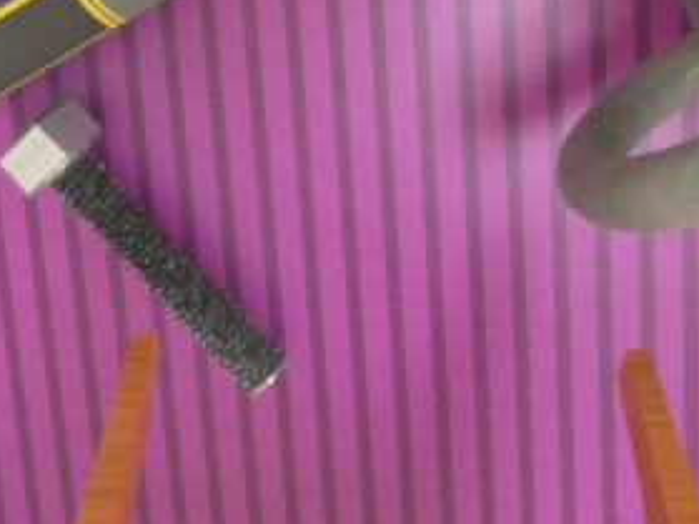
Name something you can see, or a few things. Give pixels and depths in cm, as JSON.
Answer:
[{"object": "bolt", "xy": [176, 279], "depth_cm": 19.8}]

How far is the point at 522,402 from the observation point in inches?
8.41

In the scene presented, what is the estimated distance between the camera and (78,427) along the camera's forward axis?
22.3cm

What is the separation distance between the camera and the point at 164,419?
0.725 feet

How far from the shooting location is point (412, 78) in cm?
19.5

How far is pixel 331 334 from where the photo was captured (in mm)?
212

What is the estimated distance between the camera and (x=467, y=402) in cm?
21.5
